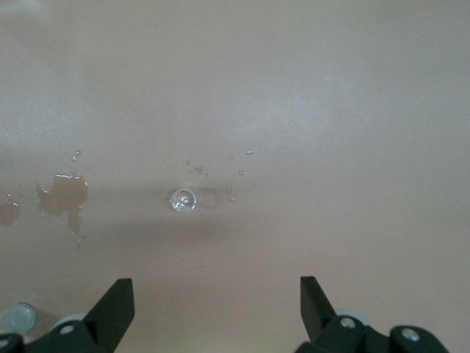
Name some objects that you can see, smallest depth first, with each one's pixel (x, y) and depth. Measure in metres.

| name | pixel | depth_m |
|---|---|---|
| water puddle | [66, 195] | 0.648 |
| water puddle | [9, 210] | 0.653 |

